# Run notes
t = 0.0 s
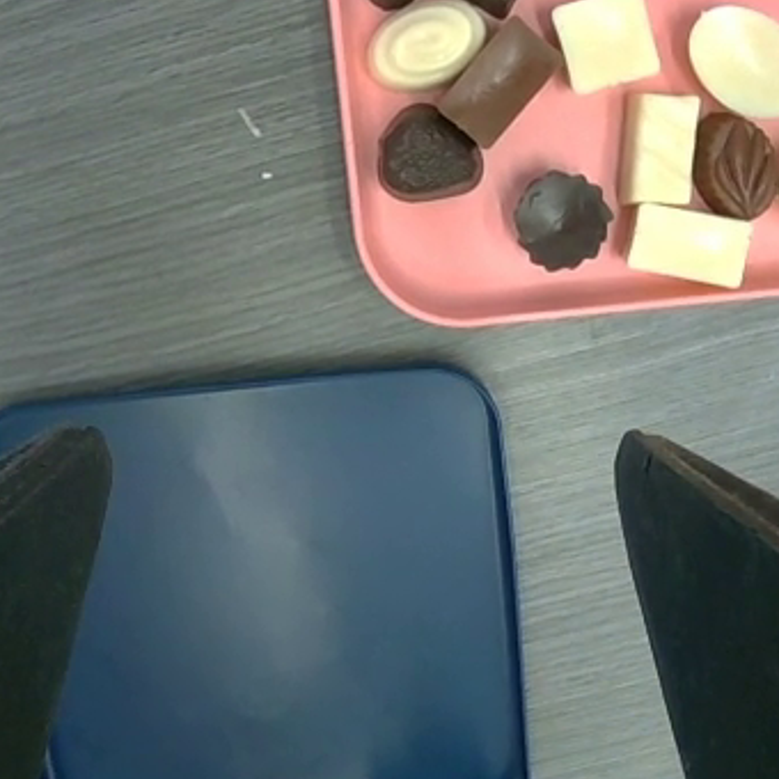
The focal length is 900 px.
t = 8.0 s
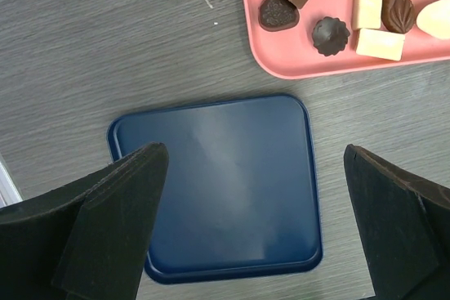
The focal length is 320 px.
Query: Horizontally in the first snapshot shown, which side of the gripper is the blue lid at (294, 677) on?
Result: left
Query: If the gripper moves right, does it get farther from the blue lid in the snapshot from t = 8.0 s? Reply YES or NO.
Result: YES
